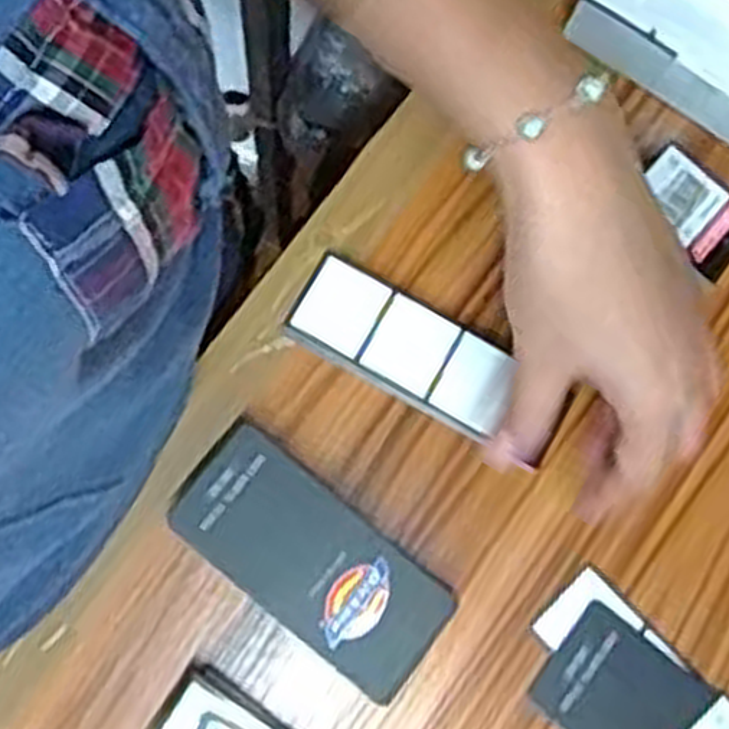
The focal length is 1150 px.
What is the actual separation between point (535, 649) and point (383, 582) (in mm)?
71

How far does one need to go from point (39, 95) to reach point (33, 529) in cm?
18.9

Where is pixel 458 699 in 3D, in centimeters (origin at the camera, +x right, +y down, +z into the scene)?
(3.7, 13.0, 48.2)

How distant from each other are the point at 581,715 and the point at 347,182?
0.769 feet

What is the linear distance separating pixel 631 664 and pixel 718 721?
3.9 cm

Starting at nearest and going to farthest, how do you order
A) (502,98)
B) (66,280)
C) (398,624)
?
1. (66,280)
2. (502,98)
3. (398,624)

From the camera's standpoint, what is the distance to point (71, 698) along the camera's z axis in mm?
477

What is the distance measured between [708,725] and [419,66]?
29.4 centimetres

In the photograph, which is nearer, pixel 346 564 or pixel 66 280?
pixel 66 280

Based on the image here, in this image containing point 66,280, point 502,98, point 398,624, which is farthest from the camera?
point 398,624

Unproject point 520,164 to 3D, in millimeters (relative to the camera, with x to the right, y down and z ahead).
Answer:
(48, -62, 356)

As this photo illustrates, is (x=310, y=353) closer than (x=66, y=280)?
No

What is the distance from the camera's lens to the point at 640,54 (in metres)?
0.489

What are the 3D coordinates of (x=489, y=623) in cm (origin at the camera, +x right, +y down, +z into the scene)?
(5.0, 10.3, 48.8)

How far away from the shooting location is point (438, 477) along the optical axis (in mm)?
497

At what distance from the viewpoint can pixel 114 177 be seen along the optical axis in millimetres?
203

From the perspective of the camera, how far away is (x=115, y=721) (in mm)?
477

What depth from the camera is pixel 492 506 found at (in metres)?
0.494

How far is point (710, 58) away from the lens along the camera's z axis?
48.1 centimetres

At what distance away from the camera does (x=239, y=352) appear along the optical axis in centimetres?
49.0

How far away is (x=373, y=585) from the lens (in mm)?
465

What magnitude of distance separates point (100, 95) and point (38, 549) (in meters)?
0.212
